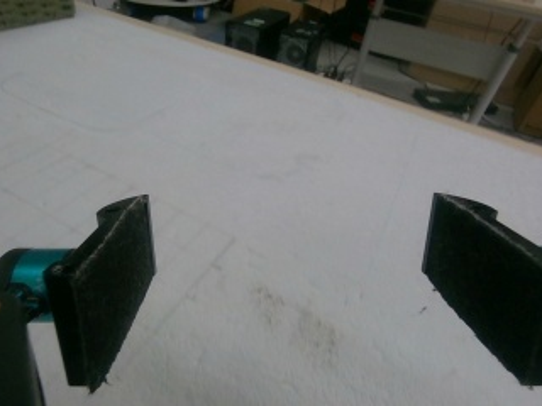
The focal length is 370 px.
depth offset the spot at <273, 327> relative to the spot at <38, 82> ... -0.15 m
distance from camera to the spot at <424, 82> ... 2.41 m
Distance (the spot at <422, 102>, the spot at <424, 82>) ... 0.38 m
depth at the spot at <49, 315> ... 0.07 m
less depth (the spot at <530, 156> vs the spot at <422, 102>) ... The spot at <530, 156>
